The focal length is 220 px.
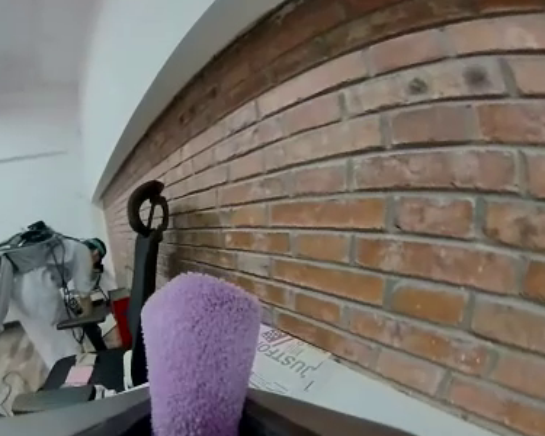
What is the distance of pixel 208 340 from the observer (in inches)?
2.32

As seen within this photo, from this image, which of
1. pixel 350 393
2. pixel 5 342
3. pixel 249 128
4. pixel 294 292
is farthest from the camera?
pixel 5 342

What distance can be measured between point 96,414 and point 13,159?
3717 mm

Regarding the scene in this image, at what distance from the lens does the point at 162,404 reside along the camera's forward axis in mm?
44

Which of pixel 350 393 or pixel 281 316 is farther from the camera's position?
pixel 281 316

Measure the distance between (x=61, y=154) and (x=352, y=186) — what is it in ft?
11.461

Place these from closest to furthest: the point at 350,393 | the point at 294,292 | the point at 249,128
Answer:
the point at 350,393 → the point at 294,292 → the point at 249,128

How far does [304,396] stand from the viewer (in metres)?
0.287

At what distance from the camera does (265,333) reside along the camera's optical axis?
0.424 meters

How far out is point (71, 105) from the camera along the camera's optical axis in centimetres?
229.8

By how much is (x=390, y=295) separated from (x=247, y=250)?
333mm

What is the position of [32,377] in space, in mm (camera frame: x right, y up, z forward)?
(-1781, -1151, 702)

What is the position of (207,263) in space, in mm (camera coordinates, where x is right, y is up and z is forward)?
(-208, -145, 682)

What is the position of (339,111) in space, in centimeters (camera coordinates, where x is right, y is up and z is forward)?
(11.7, 18.0, 38.5)

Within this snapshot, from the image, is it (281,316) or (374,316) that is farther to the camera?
(281,316)

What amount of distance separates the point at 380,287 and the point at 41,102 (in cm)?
411.8

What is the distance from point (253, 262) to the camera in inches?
21.19

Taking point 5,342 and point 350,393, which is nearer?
point 350,393

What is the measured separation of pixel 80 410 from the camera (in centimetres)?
3.3

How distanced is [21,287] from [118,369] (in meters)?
0.720

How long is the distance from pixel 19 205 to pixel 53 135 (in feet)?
3.582

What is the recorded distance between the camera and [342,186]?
15.42 inches

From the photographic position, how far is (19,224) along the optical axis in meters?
1.623
